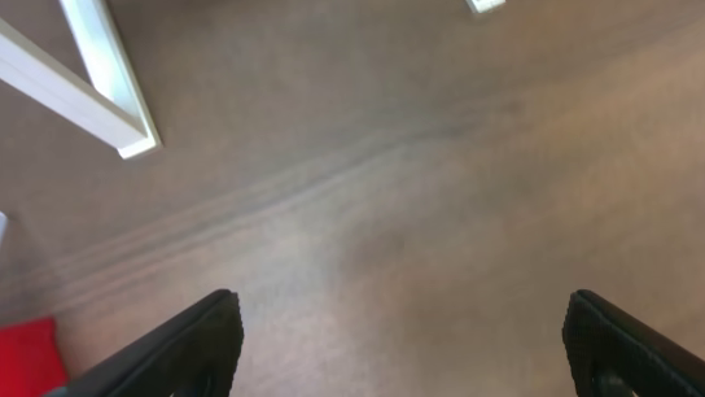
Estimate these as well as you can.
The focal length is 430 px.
Is the tip box at pixel (18, 352) on the left or right of the gripper as seen in the photo? Answer: left
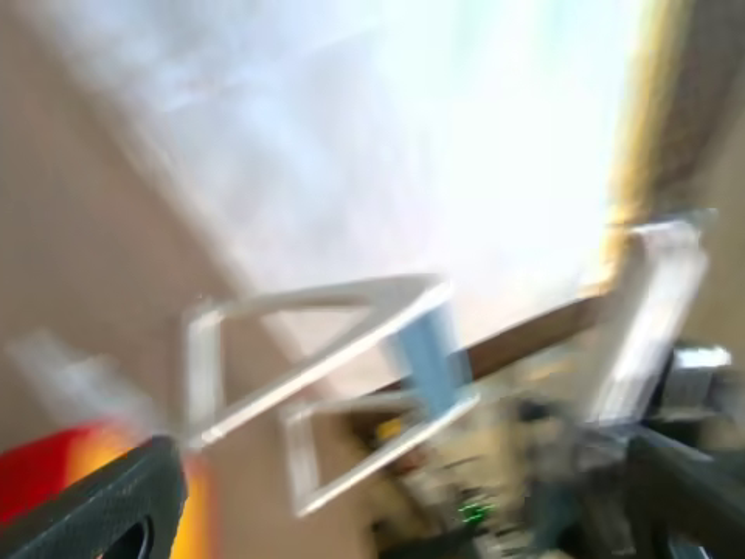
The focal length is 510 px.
Is the red box at pixel (44, 465) on the left or right of the gripper as seen in the photo? Answer: left
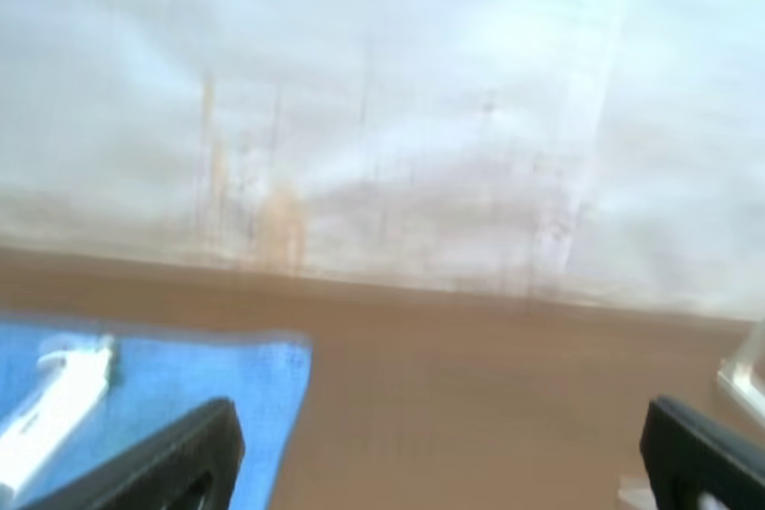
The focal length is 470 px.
Is the pipette at pixel (47, 409) on the left or right of the gripper as seen in the photo? Answer: left
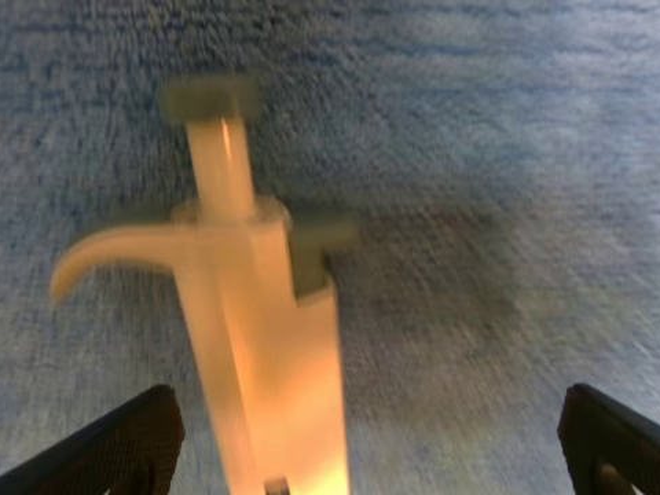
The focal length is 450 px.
Is the pipette at pixel (259, 344) on the left or right of the gripper as seen in the photo? Answer: left
